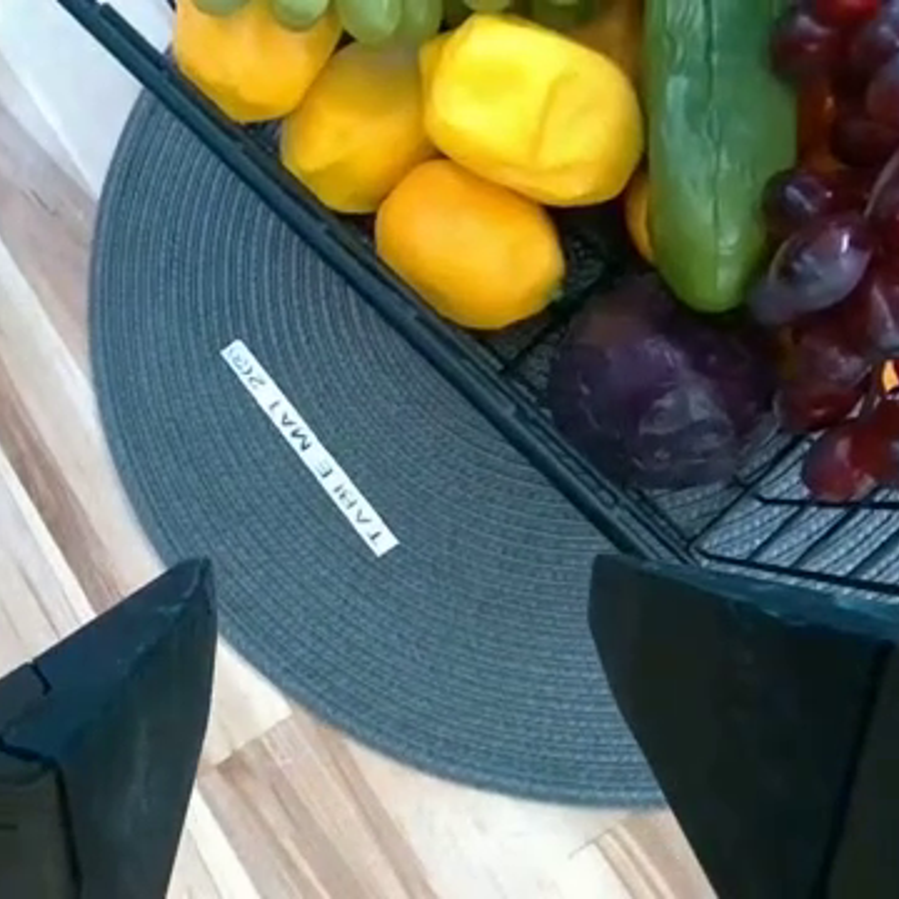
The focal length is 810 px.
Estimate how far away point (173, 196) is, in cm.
32.2
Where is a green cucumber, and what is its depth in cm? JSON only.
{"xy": [697, 136], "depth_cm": 20.4}
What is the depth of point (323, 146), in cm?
26.7
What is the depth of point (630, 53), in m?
0.225
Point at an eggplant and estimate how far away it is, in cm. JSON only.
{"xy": [655, 383], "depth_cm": 22.3}
